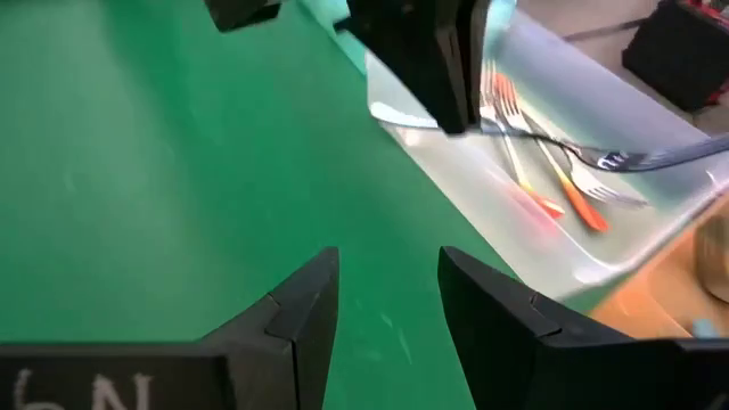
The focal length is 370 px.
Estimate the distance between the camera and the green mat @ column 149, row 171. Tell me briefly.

Somewhere near 28.0 centimetres.

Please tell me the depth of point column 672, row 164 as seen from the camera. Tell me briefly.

30.7 centimetres from the camera.

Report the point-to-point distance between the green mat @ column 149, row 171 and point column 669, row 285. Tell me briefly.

Roughly 40.0 centimetres in a straight line.

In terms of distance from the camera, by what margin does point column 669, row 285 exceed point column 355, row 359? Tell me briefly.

It's 5.5 centimetres farther away.

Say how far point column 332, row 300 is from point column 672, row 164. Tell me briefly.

About 35.0 centimetres.

